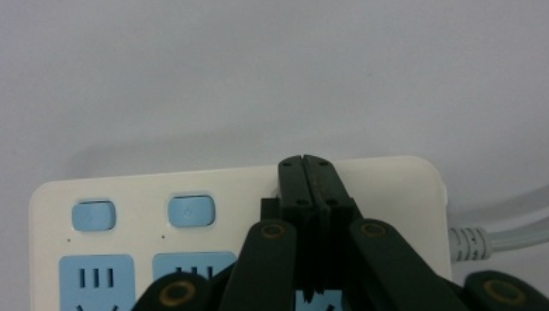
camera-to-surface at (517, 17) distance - 5 in
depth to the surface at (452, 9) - 5 in
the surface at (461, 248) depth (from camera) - 4 in
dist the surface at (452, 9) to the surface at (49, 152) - 8 in
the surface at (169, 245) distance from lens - 5 in
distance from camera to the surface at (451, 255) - 4 in
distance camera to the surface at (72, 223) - 5 in
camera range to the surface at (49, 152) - 6 in
